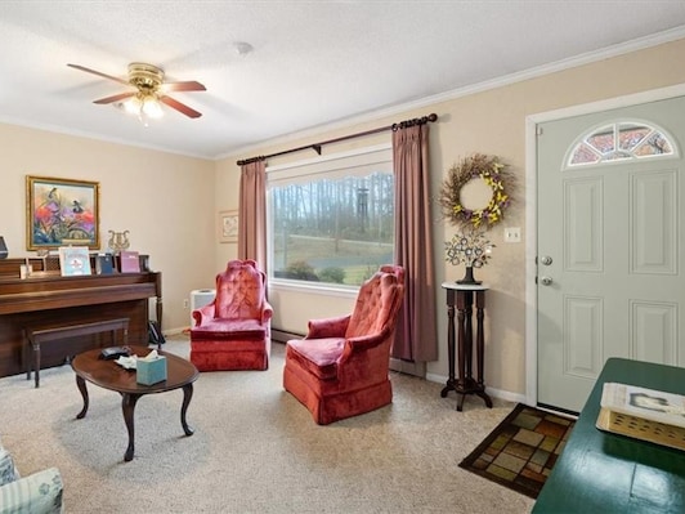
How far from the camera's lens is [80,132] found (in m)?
4.48

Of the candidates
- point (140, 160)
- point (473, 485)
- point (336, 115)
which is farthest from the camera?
point (140, 160)

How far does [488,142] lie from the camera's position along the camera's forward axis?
3276 millimetres

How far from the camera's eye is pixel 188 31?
240 cm

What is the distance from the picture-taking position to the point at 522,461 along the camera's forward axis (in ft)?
7.67

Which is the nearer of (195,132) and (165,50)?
(165,50)

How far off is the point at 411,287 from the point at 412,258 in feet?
0.86

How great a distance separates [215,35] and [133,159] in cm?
314

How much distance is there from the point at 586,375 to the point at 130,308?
4588 millimetres

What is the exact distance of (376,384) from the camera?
3.01 m

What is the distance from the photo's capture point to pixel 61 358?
410 cm

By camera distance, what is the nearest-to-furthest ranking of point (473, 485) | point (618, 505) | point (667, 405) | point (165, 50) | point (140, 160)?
point (618, 505)
point (667, 405)
point (473, 485)
point (165, 50)
point (140, 160)

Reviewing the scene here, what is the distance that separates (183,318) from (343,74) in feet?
13.2

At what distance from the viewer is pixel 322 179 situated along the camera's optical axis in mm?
4557

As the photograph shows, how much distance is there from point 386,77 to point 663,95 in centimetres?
178

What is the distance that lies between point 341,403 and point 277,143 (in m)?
3.30

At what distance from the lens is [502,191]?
316cm

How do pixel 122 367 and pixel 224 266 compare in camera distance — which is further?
pixel 224 266

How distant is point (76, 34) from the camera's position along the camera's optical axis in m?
2.38

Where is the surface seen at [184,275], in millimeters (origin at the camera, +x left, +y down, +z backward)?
(2194, 250, -5570)

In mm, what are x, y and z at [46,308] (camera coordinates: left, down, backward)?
(2817, 490, -3775)

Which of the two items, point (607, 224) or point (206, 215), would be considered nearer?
point (607, 224)

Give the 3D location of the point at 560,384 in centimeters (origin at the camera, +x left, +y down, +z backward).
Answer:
(-159, 93, -302)
